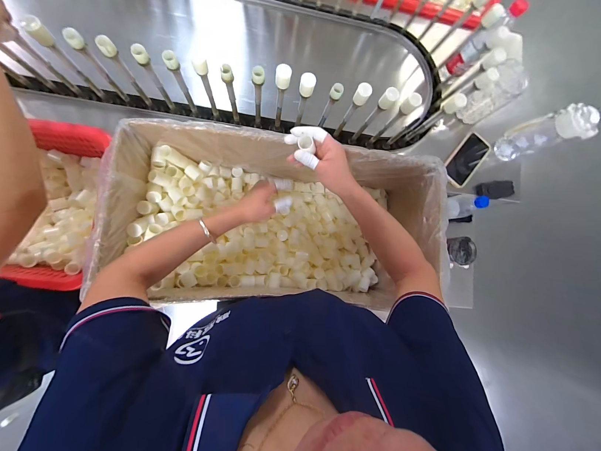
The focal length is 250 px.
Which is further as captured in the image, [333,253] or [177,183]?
[333,253]

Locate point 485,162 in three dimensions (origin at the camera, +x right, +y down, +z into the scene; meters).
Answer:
(0.568, -0.193, 0.776)

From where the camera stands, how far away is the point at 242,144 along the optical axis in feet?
1.609

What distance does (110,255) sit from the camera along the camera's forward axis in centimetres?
44.0

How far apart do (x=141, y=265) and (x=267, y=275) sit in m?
0.288

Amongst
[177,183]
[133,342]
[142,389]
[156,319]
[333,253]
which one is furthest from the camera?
[333,253]

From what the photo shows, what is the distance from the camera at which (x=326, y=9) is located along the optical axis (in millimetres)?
698

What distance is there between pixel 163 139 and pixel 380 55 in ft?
2.362

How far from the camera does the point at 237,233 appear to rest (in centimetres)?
60.9

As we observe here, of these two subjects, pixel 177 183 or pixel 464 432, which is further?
pixel 177 183

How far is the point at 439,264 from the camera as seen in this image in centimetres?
51.0

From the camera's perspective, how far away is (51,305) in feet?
1.884

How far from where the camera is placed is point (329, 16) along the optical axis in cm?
72.2

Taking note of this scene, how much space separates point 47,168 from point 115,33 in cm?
39.7

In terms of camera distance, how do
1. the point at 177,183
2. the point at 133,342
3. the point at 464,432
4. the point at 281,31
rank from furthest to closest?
the point at 281,31, the point at 177,183, the point at 133,342, the point at 464,432

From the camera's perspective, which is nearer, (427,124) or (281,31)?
(427,124)

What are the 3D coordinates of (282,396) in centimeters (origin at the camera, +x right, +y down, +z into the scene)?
(-1.6, 15.4, 22.7)

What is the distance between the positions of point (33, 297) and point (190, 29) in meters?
0.758

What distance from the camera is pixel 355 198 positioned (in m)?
0.457

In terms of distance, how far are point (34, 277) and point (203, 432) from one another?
60.4cm

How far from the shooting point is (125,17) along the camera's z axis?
0.717 metres

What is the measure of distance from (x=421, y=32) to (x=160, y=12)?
725mm

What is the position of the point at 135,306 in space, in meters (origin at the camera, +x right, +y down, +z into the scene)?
(-0.209, 0.103, 0.320)
